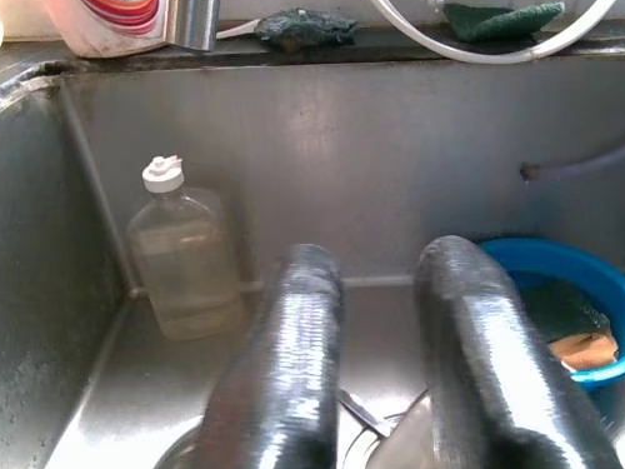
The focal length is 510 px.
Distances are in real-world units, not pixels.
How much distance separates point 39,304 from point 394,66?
0.990 ft

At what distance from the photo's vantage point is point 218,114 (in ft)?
1.28

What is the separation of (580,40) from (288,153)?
241 mm

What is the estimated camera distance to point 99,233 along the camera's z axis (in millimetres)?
430

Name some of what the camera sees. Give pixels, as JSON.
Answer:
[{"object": "clear flat bottle", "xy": [184, 262]}]

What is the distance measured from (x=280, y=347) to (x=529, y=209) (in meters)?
0.42

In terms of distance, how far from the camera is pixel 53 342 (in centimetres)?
35.9

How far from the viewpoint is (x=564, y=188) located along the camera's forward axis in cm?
41.7

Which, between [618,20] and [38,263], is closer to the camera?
[38,263]

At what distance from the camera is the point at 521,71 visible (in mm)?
368

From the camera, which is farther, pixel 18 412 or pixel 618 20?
pixel 618 20

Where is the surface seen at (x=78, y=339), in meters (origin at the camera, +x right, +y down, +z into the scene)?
(-0.179, 0.081, 0.390)

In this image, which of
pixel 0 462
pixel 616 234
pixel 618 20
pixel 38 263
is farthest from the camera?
pixel 616 234

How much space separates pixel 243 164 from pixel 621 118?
0.31 meters

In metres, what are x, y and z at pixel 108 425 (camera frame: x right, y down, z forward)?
(-0.149, 0.140, 0.369)

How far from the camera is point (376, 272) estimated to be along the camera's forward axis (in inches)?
18.31

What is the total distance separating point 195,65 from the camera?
0.37 metres

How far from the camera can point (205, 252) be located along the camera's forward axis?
1.288 ft
